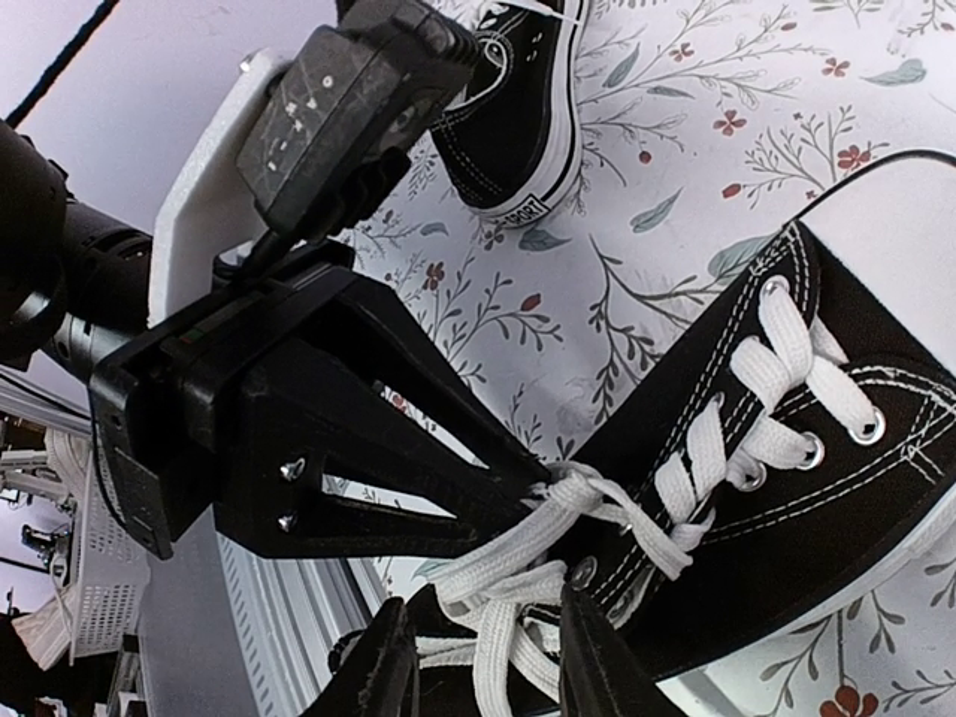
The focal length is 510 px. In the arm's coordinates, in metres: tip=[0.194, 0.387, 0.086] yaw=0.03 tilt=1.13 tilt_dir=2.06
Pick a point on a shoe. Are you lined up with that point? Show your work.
Shoe: pixel (771, 474)
Going straight down, the gripper lands at: (551, 613)
Gap right in the picture ≈ 0.049 m
Gap up in the picture ≈ 0.027 m
Picture right, in the arm's axes = (cos(yaw), sin(yaw)) = (cos(0.03), sin(0.03)) = (1.000, 0.030)
Picture up, in the arm's axes = (-sin(yaw), cos(yaw)) = (-0.030, 1.000)
Move = gap right × picture right + gap up × picture up = 0.049 × (1.000, 0.030) + 0.027 × (-0.030, 1.000) = (0.048, 0.028) m
Target = tip + move = (0.194, 0.387) + (0.048, 0.028) = (0.242, 0.415) m
Distance to move = √(0.048² + 0.028²) = 0.056 m
Lined up (within 0.02 m)? 0.056 ≥ 0.02, so no
